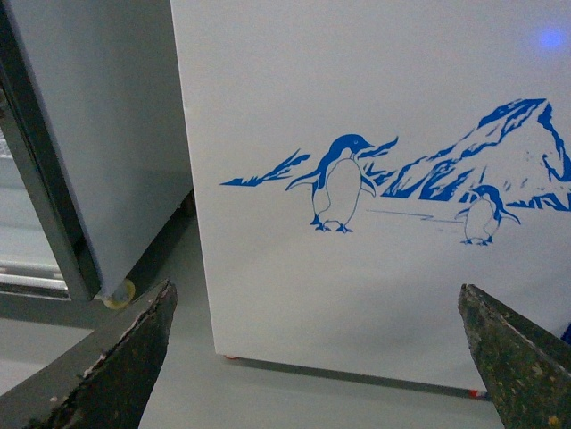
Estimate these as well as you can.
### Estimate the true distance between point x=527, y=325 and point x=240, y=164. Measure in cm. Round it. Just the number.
33

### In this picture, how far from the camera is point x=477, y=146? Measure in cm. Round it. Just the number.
33

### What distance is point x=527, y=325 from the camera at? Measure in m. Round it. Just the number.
0.08

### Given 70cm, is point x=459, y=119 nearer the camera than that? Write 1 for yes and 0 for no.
1

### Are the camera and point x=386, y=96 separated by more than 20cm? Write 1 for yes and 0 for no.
1

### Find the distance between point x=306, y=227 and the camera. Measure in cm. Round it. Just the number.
41

